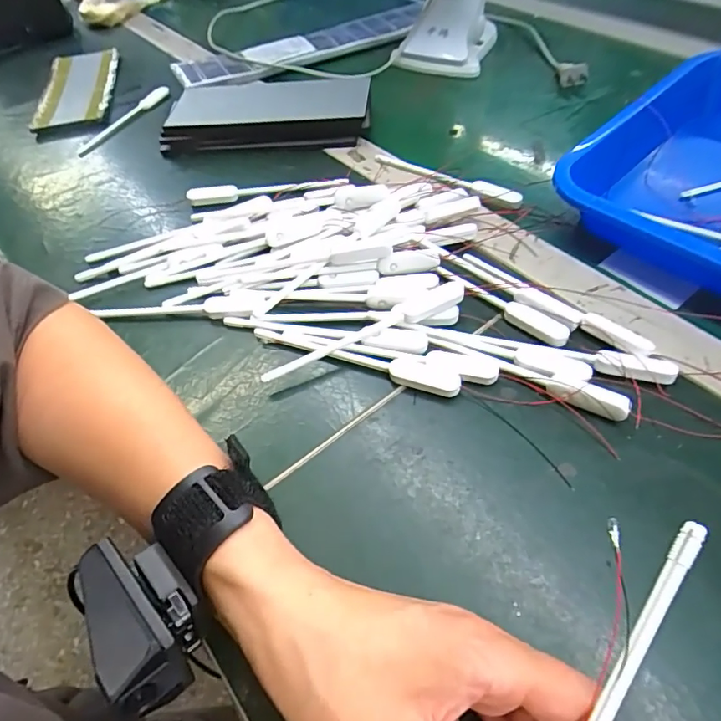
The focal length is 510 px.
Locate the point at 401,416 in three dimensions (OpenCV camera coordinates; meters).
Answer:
(0.025, 0.035, 0.311)

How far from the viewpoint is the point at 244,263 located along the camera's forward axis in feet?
1.29

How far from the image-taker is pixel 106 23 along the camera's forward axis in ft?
2.49

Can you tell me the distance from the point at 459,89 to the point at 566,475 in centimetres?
49.0

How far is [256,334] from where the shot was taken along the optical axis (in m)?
0.36

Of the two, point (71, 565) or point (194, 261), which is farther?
point (71, 565)

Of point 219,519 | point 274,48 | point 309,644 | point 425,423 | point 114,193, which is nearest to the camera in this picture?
point 309,644

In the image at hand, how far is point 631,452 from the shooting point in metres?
0.28

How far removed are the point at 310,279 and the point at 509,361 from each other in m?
0.15

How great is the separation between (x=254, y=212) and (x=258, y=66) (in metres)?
0.30

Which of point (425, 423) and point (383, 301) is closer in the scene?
point (425, 423)

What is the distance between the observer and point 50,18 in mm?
731

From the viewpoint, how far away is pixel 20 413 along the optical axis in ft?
0.82

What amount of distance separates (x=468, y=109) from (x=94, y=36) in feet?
1.96

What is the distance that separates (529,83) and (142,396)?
54.2 centimetres

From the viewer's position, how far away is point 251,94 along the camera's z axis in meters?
0.54

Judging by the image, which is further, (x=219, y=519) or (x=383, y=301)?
(x=383, y=301)

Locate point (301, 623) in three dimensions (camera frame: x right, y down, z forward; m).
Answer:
(-0.020, 0.090, 0.174)

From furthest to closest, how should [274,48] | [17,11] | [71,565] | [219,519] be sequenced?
1. [71,565]
2. [17,11]
3. [274,48]
4. [219,519]

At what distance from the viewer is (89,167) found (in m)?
0.53

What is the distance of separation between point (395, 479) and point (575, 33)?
2.092ft

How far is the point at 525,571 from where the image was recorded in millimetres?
250

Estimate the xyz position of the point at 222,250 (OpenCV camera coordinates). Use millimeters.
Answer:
(-109, -87, 402)
